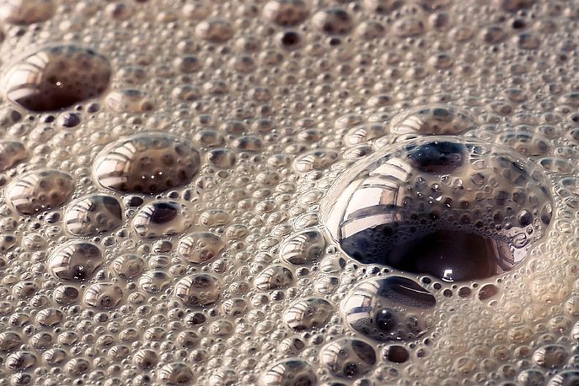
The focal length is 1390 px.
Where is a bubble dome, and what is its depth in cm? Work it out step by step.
Location: (441, 207)
Edges: (321, 207), (552, 207)
Apparent span = 552 - 321 = 231 px
Real span ≈ 1.6 cm
Distance = focal length * real span / apparent span = 1390 * 1.6 / 231 = 9.6 cm
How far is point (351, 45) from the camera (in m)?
0.108
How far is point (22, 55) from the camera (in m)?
0.109
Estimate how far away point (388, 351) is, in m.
0.093
